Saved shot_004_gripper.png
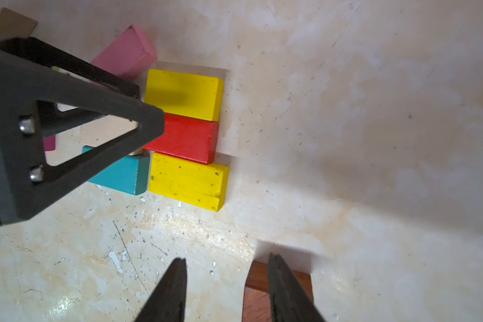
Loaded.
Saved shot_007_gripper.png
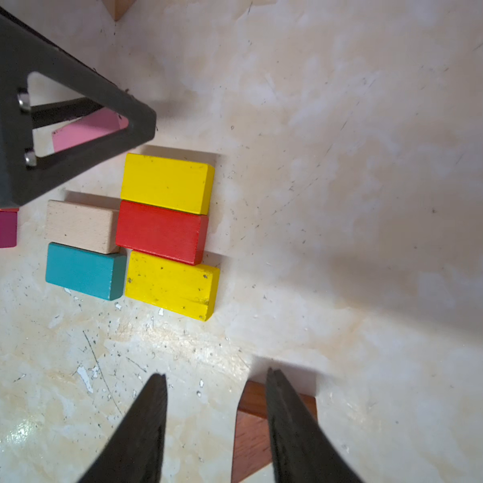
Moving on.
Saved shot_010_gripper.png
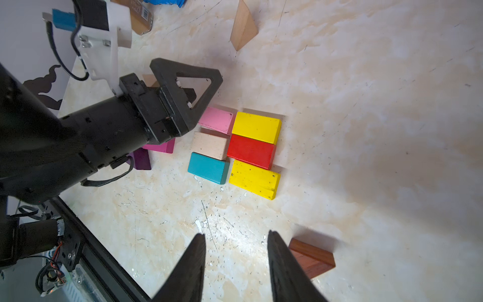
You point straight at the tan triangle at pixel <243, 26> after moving 0.01 m to the right and 0.12 m up.
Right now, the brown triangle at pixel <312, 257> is 0.11 m from the gripper tips.
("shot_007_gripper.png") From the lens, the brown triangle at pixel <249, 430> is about 0.15 m away.
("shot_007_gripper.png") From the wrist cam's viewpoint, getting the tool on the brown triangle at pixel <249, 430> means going down.
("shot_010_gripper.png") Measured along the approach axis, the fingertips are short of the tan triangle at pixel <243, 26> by 0.22 m.
